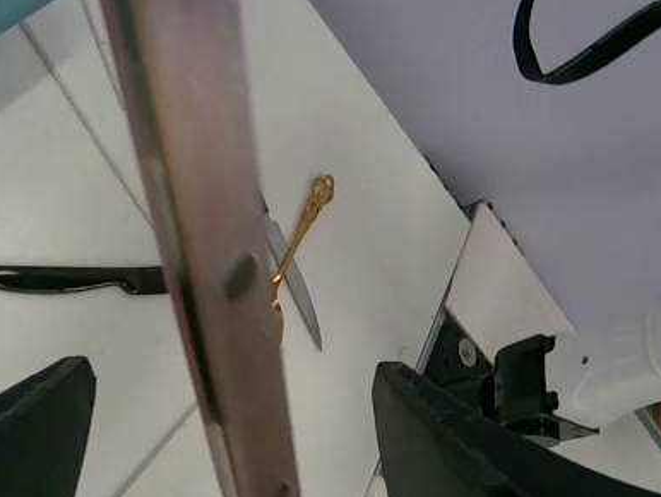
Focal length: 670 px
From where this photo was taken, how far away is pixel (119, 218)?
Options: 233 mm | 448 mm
448 mm

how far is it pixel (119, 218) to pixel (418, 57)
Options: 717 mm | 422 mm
422 mm

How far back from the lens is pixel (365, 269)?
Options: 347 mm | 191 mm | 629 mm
629 mm

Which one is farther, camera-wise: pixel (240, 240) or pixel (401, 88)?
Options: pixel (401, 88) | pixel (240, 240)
pixel (401, 88)

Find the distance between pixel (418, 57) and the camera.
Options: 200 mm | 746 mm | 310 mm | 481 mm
746 mm

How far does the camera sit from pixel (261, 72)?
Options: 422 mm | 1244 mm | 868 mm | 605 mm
605 mm

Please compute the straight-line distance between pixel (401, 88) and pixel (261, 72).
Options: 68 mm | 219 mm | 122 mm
219 mm

